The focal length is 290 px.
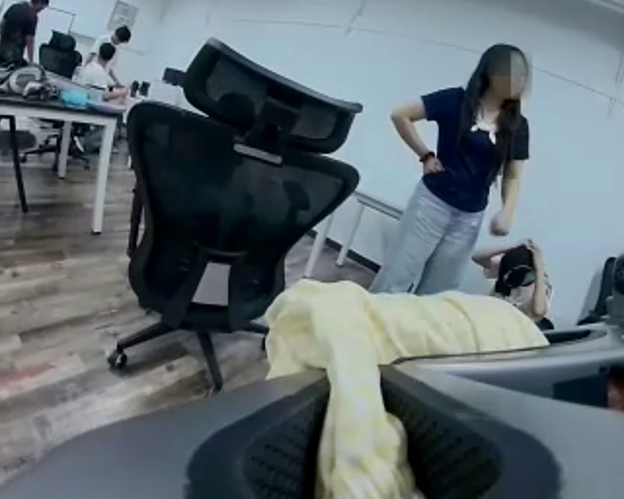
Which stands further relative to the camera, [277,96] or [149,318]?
[149,318]

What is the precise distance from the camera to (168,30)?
4049 millimetres

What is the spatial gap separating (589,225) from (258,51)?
147.22 inches

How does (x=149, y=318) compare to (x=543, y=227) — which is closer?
(x=149, y=318)

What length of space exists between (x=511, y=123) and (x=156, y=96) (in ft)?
11.05

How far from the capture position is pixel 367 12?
226.7cm

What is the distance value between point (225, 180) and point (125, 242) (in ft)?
4.90

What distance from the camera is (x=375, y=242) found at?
2.48m

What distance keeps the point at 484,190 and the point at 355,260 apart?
1549 millimetres

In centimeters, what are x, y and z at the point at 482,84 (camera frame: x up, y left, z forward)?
(66.9, -67.5, 95.3)

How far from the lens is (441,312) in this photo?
0.11m

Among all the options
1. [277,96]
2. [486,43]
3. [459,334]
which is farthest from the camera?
[486,43]

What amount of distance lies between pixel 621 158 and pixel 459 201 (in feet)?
5.33

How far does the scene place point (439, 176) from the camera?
1.18 m

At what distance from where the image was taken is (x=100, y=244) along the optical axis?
161.6 cm

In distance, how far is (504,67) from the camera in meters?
0.86

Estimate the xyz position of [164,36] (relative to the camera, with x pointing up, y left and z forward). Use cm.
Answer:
(352.0, 262.6, 411.4)

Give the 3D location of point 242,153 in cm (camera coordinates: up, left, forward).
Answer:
(17.6, 13.1, 52.8)

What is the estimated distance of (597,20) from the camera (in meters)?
1.22

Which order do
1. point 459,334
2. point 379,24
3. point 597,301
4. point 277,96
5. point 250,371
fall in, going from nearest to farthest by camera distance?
1. point 459,334
2. point 277,96
3. point 250,371
4. point 597,301
5. point 379,24

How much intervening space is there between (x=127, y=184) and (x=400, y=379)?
3.16 m

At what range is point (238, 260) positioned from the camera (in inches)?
30.10
